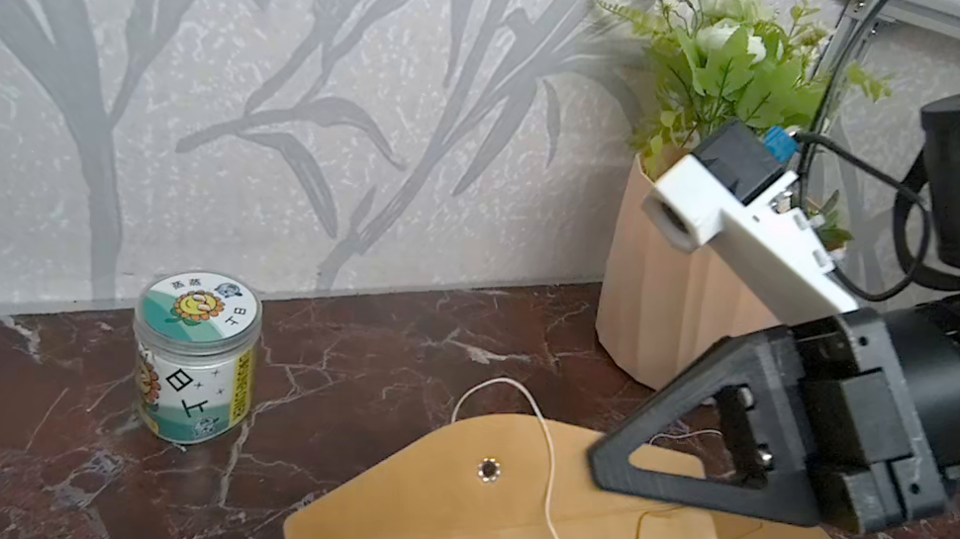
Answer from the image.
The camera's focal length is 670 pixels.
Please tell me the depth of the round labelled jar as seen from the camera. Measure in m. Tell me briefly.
Roughly 0.455 m.
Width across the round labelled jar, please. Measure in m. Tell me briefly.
0.074 m wide.
